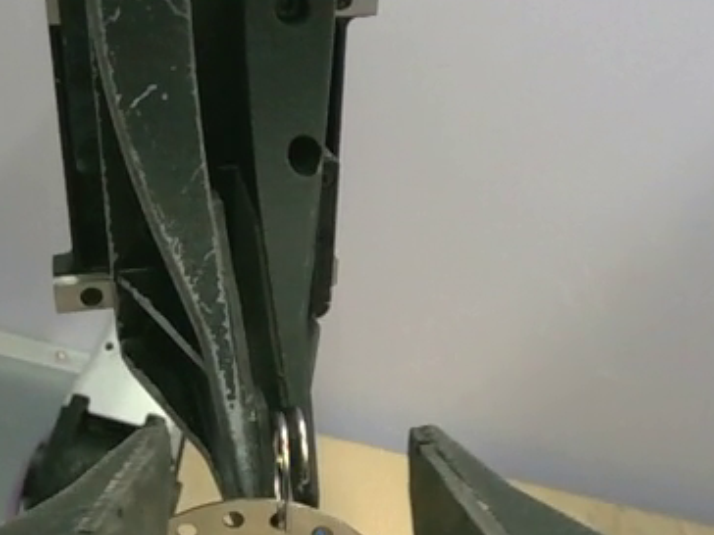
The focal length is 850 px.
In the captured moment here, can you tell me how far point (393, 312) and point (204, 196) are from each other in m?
0.639

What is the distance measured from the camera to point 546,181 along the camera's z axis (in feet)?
2.542

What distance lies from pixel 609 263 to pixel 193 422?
67.0 cm

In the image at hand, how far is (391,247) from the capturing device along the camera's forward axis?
792 millimetres

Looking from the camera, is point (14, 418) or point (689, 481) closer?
point (14, 418)

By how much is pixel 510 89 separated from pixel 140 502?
671 millimetres

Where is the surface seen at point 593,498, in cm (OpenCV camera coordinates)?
(24.3, 23.9, 89.8)

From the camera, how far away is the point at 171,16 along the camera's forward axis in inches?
7.14

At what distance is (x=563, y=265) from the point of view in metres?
0.809

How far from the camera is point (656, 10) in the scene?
0.720m

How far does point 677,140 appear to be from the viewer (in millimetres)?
766

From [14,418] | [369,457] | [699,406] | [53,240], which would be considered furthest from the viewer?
[699,406]

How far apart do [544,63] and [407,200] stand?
166 mm

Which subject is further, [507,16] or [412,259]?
[412,259]

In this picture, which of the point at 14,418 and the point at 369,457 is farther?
the point at 369,457

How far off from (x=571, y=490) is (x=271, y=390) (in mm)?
779

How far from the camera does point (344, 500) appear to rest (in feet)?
2.459

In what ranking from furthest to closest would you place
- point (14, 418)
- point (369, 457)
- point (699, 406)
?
point (699, 406), point (369, 457), point (14, 418)

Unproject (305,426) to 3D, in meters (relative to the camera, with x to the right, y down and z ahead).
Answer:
(-0.011, 0.033, 0.178)

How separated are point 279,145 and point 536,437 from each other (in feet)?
2.450

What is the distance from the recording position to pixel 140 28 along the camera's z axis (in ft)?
0.590

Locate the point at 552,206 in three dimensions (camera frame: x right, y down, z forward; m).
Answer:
(0.175, -0.055, 0.784)

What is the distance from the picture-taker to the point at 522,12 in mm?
714
